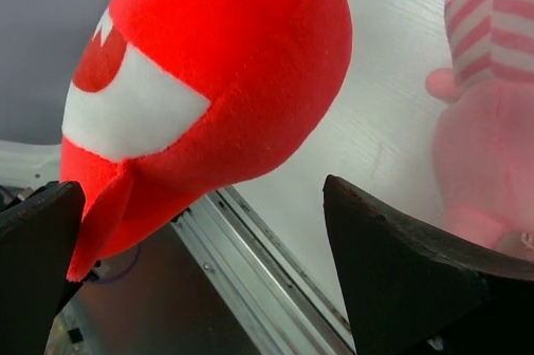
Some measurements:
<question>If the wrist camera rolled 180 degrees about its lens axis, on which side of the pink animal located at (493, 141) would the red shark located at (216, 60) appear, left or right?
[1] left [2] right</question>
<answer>[2] right</answer>
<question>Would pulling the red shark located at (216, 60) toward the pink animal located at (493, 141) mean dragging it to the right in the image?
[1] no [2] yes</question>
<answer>[2] yes</answer>
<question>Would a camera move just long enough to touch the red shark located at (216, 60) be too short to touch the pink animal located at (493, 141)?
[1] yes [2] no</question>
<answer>[1] yes</answer>
